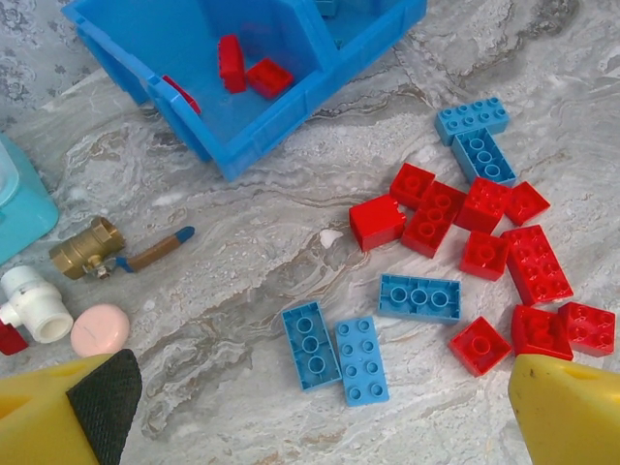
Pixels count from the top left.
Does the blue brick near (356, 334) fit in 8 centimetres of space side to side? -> Yes.
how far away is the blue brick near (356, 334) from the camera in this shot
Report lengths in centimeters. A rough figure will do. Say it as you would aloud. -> Thirty centimetres.
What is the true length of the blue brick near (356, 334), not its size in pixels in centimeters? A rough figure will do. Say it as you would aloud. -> Six centimetres.
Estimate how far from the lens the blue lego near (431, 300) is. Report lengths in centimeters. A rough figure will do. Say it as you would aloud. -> Thirty centimetres.
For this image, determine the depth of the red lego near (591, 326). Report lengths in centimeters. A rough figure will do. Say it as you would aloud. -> Twenty-eight centimetres.
